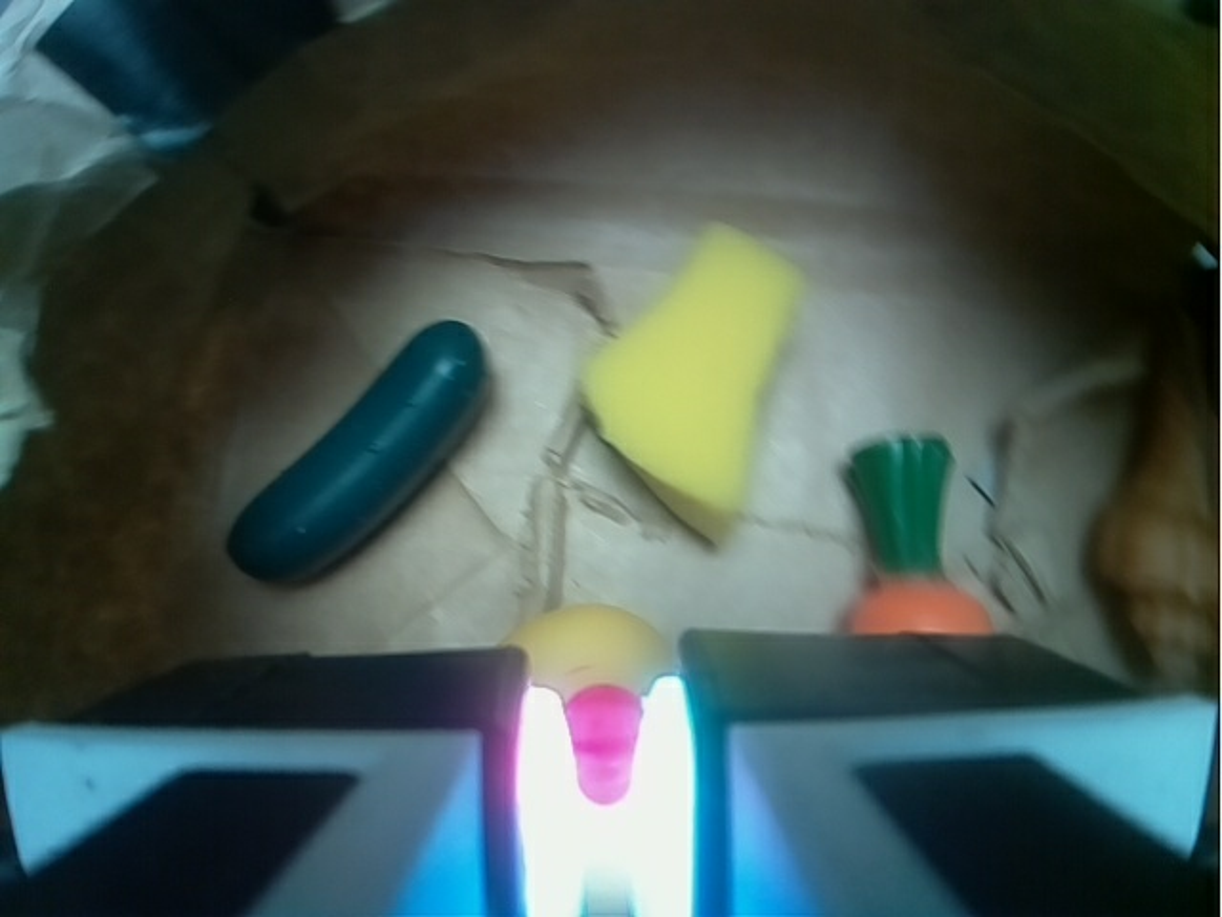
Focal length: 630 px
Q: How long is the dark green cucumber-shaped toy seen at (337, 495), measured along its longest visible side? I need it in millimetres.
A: 73 millimetres
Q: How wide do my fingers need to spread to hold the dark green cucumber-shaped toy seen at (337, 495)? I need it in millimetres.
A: 23 millimetres
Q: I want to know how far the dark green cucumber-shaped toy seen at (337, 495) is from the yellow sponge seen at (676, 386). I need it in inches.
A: 3.1 inches
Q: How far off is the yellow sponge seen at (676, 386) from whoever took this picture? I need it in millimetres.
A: 145 millimetres
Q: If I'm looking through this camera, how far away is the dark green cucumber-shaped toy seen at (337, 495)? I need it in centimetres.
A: 13.6 centimetres
